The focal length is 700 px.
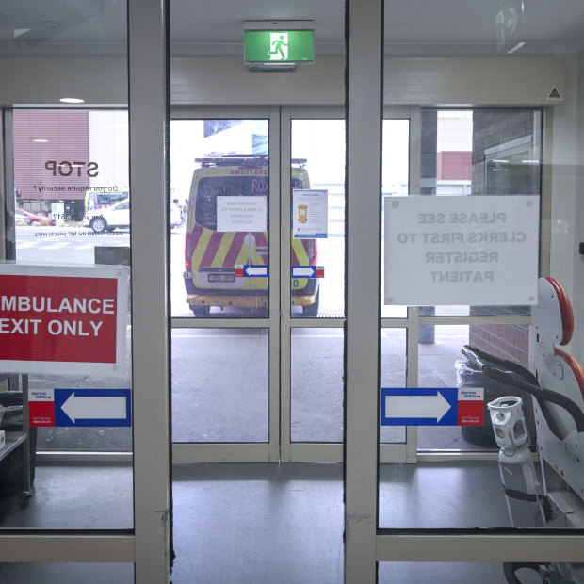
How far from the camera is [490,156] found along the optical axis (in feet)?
7.17

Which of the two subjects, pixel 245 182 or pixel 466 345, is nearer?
pixel 466 345

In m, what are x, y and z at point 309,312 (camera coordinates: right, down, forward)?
(0.11, 0.13, 4.59)

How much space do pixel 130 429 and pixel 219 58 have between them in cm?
277

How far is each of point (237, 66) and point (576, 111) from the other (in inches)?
99.9

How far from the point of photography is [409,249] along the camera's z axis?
210cm

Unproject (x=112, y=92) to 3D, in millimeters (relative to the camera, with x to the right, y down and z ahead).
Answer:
(-545, -605, 2119)

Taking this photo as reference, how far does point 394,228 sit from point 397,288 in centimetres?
18

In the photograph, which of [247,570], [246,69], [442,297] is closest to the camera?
[442,297]

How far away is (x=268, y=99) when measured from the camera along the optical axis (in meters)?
4.29

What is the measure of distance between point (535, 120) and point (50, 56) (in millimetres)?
1523

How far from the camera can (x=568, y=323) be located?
2203mm

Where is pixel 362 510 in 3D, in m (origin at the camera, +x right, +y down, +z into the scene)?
(0.22, 0.67, 2.16)

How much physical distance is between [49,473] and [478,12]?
6.51ft

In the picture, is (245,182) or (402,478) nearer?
(402,478)

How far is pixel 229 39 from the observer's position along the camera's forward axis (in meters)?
4.27

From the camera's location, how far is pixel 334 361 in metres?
5.37

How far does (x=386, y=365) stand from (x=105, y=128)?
113cm

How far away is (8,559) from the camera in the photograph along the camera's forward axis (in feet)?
7.09

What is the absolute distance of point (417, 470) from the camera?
2.25 metres

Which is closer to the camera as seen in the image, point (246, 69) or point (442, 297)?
point (442, 297)

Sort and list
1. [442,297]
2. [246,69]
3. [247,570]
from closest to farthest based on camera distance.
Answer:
[442,297], [247,570], [246,69]

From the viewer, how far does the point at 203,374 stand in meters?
5.61
